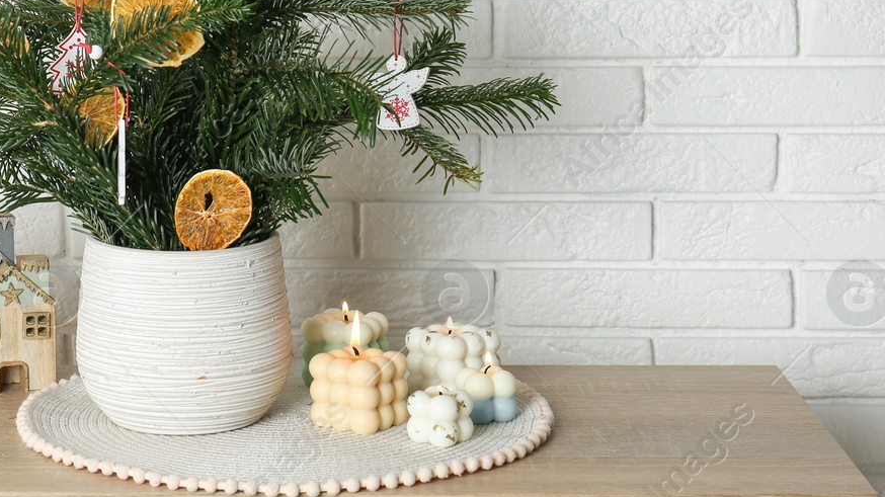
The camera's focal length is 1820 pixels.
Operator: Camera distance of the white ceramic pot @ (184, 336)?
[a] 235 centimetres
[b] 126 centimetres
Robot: b
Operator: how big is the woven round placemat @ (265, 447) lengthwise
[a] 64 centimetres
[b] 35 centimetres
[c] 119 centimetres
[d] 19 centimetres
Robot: b
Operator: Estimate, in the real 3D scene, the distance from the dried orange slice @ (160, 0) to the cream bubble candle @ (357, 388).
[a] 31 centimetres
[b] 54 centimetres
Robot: a
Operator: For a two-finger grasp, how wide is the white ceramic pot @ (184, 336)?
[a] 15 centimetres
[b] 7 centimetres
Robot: a
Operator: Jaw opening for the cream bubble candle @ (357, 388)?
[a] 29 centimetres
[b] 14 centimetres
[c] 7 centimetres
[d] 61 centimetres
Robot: c
